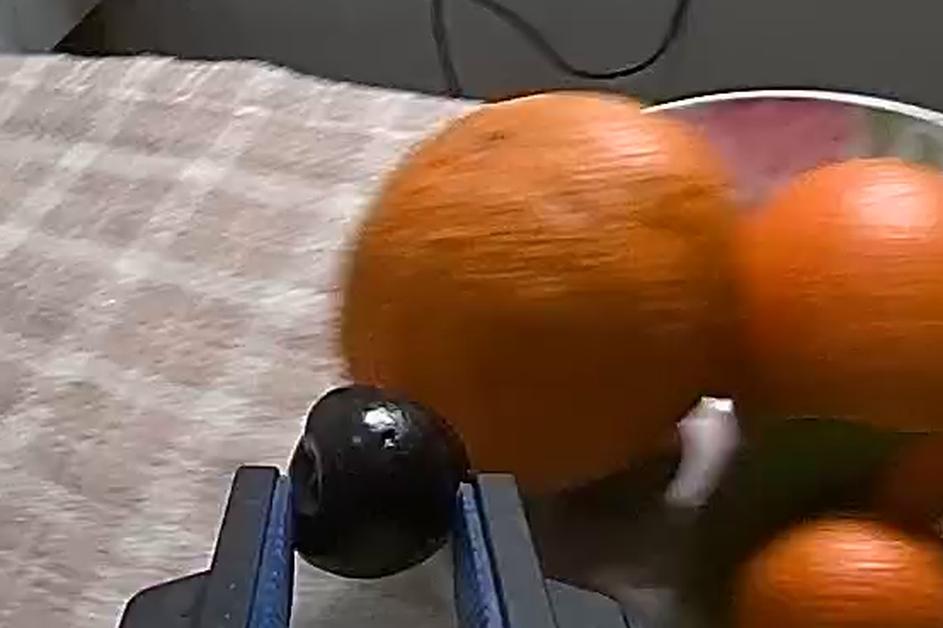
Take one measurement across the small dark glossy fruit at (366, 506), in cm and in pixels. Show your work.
Real span ≈ 2.3 cm
Edge pixels: (343, 577), (401, 402)
Span in the image = √((401 − 343)² + (577 − 402)²) = 184 px
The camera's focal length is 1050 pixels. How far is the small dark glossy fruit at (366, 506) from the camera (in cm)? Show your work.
Depth = focal length × real span ÷ span in the image = 1050 × 2.3 ÷ 184 = 13.1 cm
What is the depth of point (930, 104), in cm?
54.2
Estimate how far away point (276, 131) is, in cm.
32.7
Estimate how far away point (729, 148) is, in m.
0.249
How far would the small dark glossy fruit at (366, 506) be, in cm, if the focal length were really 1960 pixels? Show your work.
Depth = focal length × real span ÷ span in the image = 1960 × 2.3 ÷ 184 = 24.5 cm
